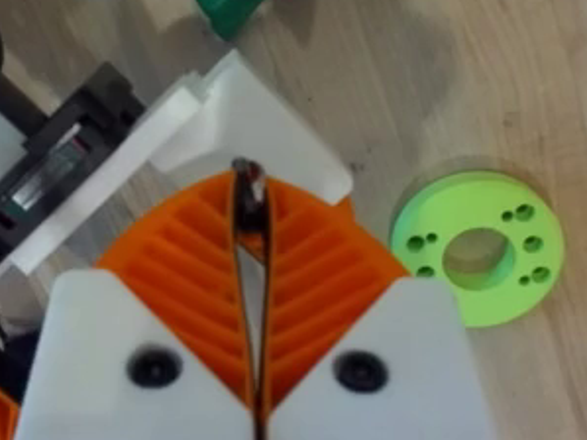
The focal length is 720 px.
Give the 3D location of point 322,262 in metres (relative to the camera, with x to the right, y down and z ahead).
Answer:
(0.006, 0.010, 0.165)

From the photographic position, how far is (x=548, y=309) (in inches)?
16.89

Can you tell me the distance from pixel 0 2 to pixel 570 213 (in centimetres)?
32.6

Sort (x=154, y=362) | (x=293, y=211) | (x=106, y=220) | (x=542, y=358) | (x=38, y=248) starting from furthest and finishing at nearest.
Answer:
1. (x=542, y=358)
2. (x=106, y=220)
3. (x=38, y=248)
4. (x=293, y=211)
5. (x=154, y=362)

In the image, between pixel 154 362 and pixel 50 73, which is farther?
pixel 50 73

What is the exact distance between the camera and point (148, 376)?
0.430 feet

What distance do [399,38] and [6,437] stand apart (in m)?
0.259

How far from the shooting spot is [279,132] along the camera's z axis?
0.211 meters

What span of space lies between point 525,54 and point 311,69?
108 mm

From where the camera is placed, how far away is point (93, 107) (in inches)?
7.65

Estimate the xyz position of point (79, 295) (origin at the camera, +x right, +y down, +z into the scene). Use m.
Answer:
(-0.045, 0.016, 0.148)

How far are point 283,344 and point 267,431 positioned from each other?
0.079ft

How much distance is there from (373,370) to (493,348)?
0.329 meters

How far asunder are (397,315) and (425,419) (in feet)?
0.085

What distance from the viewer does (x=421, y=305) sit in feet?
0.480

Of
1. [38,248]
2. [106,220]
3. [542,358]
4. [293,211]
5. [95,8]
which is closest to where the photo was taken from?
[293,211]

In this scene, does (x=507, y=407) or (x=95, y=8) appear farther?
(x=507, y=407)

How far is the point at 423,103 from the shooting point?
1.252 ft

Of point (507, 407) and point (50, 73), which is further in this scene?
point (507, 407)

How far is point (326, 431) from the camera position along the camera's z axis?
12.0 cm

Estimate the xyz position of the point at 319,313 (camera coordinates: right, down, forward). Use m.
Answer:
(0.005, 0.019, 0.151)

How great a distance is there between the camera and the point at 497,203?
0.382m

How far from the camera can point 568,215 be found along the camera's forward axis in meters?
0.405
